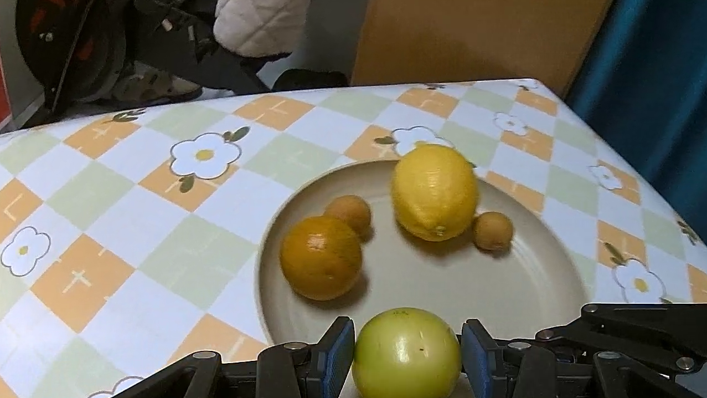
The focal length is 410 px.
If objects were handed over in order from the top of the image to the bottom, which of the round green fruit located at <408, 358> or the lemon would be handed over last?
the round green fruit

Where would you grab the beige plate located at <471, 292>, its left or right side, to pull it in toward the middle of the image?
left

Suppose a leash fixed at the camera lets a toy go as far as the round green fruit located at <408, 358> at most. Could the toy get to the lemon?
no

